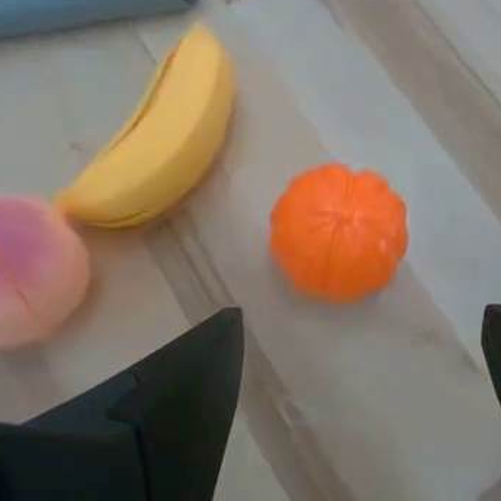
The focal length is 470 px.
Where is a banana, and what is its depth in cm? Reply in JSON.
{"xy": [156, 134], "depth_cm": 17.5}
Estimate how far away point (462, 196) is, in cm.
20.4
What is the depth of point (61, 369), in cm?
18.4
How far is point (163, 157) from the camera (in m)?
0.174
